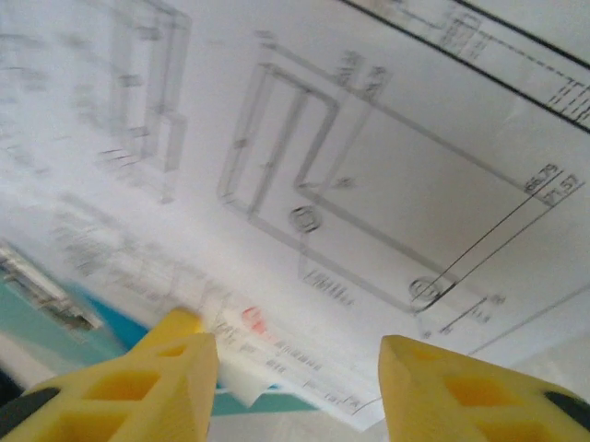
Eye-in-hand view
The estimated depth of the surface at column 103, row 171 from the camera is 13.5 cm.
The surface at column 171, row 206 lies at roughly 13.1 cm from the camera.
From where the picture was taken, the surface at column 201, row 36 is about 8.6 cm away.
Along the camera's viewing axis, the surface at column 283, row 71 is 8.3 cm out.
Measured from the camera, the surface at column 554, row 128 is 6.8 cm away.
